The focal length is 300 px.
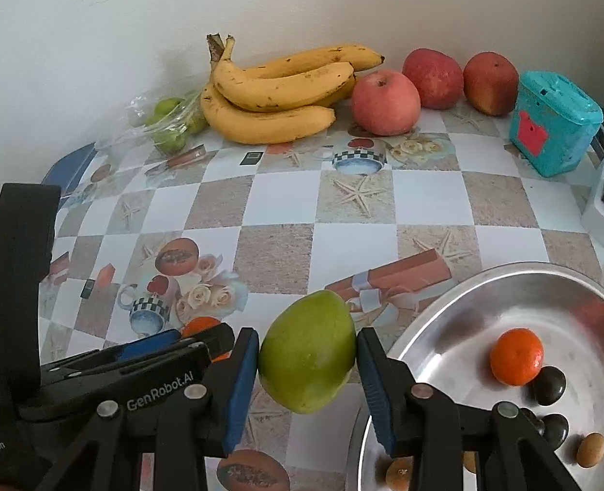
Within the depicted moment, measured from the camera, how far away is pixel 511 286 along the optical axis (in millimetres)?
157

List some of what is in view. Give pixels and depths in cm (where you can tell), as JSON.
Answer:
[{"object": "steel bowl", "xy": [451, 305], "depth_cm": 15.6}, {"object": "teal box", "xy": [555, 123]}, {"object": "green mango", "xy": [307, 351], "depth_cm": 10.5}]

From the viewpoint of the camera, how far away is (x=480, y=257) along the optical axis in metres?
0.197

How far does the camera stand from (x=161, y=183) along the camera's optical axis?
1.082ft

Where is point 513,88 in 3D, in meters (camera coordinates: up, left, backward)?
(0.180, -0.236, -0.236)

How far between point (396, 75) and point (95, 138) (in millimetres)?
598

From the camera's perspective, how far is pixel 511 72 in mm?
231

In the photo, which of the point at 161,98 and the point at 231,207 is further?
the point at 161,98

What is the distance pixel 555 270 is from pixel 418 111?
0.194m

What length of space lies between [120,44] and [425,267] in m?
0.543

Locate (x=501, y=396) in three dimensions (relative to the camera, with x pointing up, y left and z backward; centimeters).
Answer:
(-9.8, -13.2, -14.4)

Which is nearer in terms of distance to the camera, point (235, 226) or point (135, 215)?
point (235, 226)

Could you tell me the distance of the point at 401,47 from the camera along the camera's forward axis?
314 mm

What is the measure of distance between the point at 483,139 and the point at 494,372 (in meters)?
0.238

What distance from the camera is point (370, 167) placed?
266 mm

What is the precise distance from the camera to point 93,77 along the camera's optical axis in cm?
38.6

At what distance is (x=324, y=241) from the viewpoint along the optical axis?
0.770 ft

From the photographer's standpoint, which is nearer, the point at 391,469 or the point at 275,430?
the point at 391,469
